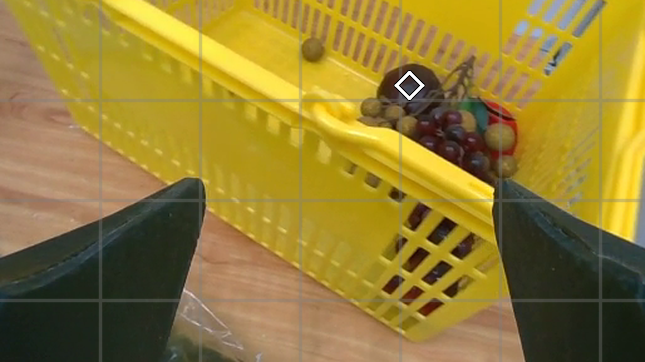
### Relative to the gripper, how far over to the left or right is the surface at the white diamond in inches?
right 1.9in

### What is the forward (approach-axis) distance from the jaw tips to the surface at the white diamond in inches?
~10.9in

